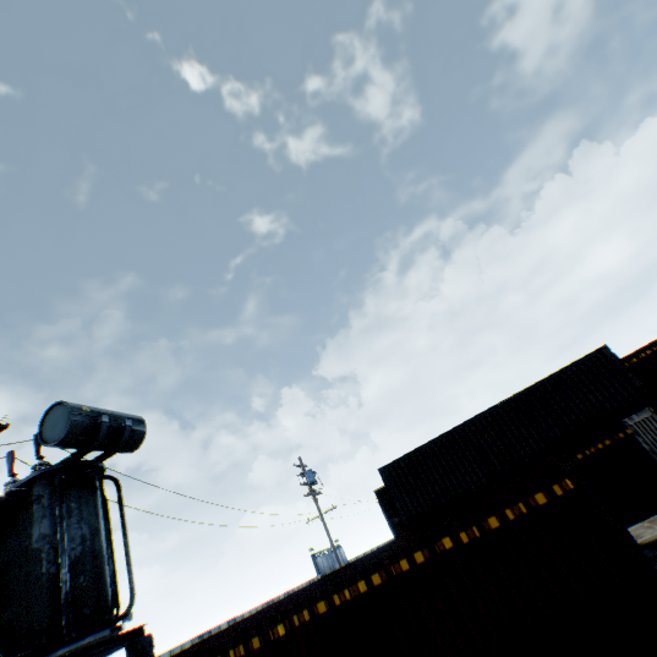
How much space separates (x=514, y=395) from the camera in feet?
61.4

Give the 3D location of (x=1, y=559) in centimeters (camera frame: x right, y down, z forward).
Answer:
(-560, 395, 688)

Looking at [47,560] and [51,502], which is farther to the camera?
[51,502]

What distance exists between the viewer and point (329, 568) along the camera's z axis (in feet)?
192

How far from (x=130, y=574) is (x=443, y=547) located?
5612 millimetres

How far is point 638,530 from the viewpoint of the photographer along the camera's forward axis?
13154mm

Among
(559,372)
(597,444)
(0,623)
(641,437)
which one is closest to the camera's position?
(0,623)

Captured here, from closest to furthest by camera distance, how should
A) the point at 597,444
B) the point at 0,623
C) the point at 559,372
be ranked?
1. the point at 0,623
2. the point at 597,444
3. the point at 559,372

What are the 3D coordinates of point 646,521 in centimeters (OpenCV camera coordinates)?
(1093, 658, 1362)

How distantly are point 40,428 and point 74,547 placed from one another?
84.5 inches

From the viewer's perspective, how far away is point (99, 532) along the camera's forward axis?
7.19 m

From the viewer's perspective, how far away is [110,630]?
635 cm

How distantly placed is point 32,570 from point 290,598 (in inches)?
175

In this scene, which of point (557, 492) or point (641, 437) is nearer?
point (557, 492)

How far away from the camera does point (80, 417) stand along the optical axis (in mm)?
7156

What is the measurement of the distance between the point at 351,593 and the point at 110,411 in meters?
5.81

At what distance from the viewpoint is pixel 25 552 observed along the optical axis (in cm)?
674

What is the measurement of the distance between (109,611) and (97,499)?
190 centimetres

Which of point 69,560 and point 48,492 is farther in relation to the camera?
point 48,492

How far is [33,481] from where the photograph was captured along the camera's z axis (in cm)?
724

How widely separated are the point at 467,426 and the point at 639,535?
740cm

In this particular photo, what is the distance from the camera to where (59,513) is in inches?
261

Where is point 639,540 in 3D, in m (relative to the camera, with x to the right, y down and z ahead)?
(9.48, 6.40, 12.10)
